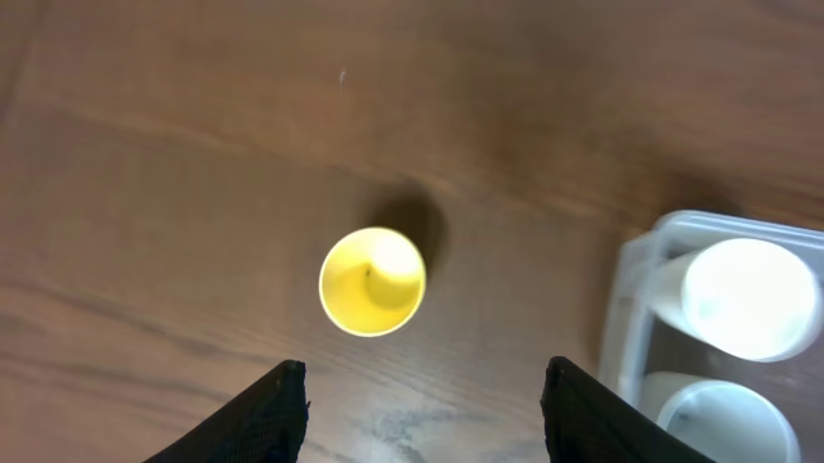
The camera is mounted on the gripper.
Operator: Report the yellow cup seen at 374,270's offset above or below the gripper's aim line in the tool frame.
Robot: Down 0.124 m
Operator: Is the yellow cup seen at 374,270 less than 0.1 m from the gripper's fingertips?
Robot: No
